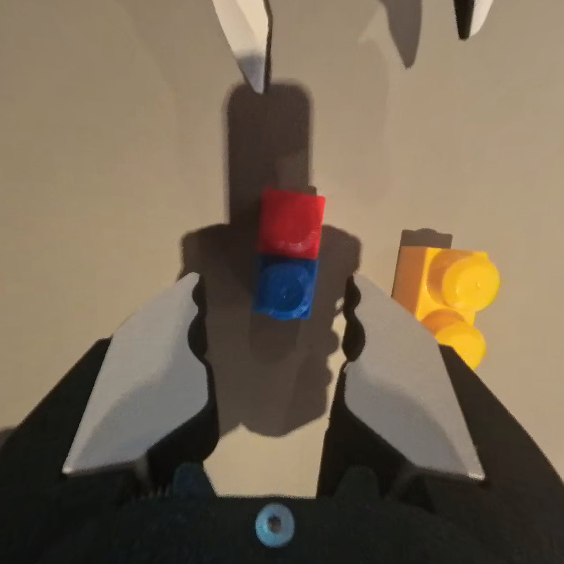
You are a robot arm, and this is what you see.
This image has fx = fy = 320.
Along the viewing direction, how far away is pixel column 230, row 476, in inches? It's about 8.8 inches away.
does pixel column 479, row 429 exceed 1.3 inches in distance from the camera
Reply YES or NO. YES.
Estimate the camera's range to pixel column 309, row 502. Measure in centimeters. Approximately 5.0 centimeters.
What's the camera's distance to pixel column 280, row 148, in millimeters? Close to 197 millimeters.
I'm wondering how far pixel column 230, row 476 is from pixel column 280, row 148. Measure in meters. About 0.223 meters, straight-line.
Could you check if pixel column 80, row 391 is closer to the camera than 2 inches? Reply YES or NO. NO.
